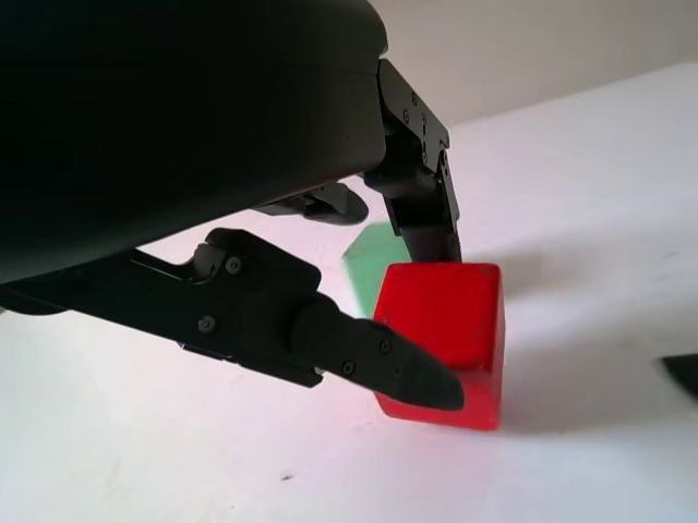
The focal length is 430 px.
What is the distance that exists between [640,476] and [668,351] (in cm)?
6.4

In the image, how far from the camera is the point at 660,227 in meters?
0.248

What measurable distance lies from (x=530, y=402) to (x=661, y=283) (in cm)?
10.0

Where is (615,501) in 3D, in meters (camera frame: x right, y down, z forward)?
(0.089, 0.081, 0.141)

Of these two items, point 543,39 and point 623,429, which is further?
point 543,39

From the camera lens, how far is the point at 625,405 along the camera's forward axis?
0.168m

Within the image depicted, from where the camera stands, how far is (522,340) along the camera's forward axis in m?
0.213

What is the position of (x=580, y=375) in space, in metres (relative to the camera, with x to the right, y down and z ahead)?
(0.102, 0.052, 0.186)

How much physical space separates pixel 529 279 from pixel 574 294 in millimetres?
26

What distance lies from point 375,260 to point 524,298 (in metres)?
0.086

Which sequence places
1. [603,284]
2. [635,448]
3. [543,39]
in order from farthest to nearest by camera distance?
[543,39], [603,284], [635,448]

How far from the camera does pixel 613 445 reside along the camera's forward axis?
0.156 m

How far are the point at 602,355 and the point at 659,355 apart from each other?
0.021 m

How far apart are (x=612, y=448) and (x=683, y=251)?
0.133 metres

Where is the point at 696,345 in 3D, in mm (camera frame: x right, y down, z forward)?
(149, 38, 181)

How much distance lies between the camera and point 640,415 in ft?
0.533

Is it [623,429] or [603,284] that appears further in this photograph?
[603,284]

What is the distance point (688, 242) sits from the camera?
0.232 meters

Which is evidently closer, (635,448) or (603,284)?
(635,448)

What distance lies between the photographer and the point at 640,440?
6.09 inches

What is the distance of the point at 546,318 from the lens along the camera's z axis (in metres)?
0.220

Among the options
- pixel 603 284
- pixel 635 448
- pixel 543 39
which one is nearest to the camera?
pixel 635 448

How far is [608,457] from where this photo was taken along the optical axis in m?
0.153
